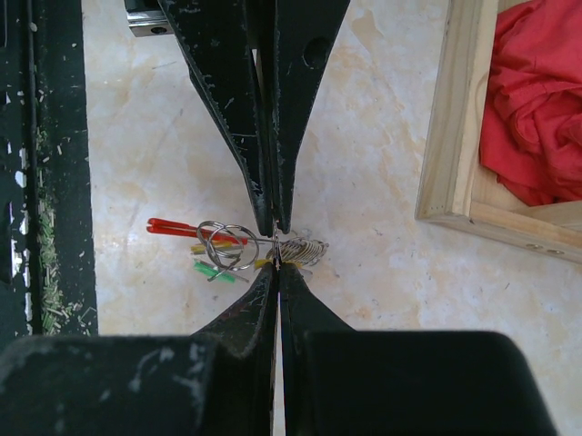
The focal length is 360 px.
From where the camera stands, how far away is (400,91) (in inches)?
13.16

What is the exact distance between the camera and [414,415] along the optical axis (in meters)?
0.030

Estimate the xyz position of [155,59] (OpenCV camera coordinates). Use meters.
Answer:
(-0.109, -0.131, 0.286)

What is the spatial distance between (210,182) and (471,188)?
0.207 m

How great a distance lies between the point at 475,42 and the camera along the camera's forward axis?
29.9cm

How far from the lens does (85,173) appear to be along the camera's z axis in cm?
27.4

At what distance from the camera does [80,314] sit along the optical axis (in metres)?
0.269

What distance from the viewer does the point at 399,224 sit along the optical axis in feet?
1.051

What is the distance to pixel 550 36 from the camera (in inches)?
11.45

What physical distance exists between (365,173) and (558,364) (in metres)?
0.270

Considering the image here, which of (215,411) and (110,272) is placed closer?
(215,411)

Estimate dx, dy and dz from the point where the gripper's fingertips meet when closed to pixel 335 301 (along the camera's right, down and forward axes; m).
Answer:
(0.041, 0.047, 0.151)

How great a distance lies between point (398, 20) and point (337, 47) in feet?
0.241

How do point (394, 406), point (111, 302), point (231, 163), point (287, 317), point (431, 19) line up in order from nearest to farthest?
point (394, 406) → point (287, 317) → point (111, 302) → point (231, 163) → point (431, 19)

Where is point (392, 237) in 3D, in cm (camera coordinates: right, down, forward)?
(9.0, 1.5, 31.7)

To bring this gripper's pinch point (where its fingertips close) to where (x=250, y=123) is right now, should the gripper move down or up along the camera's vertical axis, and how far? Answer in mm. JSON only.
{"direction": "up", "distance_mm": 50}

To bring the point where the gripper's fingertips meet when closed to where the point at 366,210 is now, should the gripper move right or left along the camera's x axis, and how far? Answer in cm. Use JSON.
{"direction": "right", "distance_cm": 7.1}

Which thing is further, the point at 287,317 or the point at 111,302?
the point at 111,302

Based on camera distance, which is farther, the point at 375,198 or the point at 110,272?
the point at 375,198

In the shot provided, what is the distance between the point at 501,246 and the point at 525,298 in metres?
0.056

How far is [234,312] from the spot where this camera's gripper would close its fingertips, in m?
0.059

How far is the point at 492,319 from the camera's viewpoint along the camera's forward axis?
0.333 metres

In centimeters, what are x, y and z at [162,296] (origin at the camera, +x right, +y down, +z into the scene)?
(-9.7, 5.7, 26.9)

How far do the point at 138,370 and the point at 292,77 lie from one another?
0.087 m

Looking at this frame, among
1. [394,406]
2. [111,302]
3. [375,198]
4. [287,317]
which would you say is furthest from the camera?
[375,198]

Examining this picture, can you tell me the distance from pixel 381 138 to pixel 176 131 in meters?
0.179

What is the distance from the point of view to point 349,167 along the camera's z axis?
1.032ft
